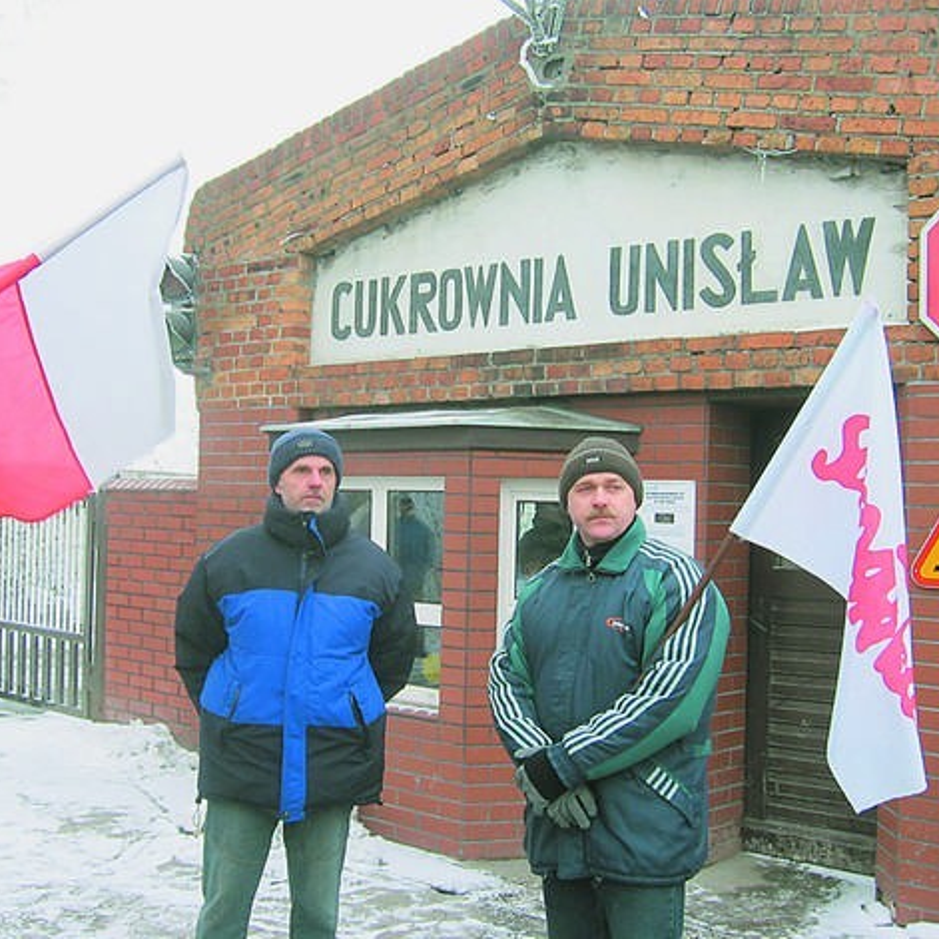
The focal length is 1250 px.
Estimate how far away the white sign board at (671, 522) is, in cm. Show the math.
Edge pixels: (689, 480), (689, 555)
Real size: about 33.9 cm
Apparent size = 555 - 480 = 75 px
Depth = focal length * real size / apparent size = 1250 * 33.9 / 75 = 565.0 cm
